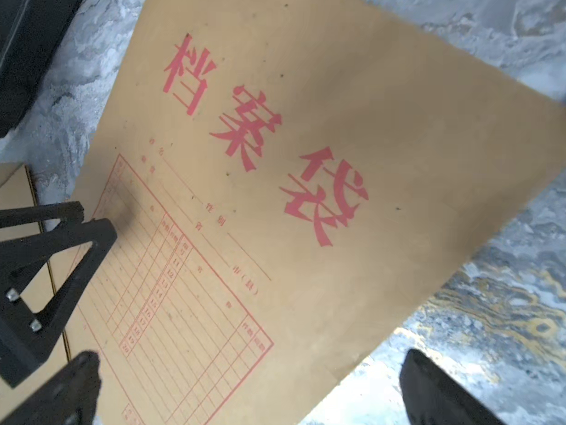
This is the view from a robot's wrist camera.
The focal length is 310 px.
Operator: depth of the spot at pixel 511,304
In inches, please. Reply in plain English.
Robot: From where the picture was taken, the spot at pixel 511,304 is about 5.2 in away.
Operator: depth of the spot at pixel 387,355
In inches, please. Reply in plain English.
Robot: From where the picture was taken, the spot at pixel 387,355 is about 6.1 in away.
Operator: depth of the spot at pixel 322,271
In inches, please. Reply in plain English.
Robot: From where the picture was taken, the spot at pixel 322,271 is about 6.5 in away.
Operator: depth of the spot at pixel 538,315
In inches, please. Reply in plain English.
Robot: From where the picture was taken, the spot at pixel 538,315 is about 5.1 in away.
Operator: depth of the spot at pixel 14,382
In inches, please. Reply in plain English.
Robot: From where the picture was taken, the spot at pixel 14,382 is about 5.7 in away.
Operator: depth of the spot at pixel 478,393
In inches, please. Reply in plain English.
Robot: From where the picture was taken, the spot at pixel 478,393 is about 5.5 in away.
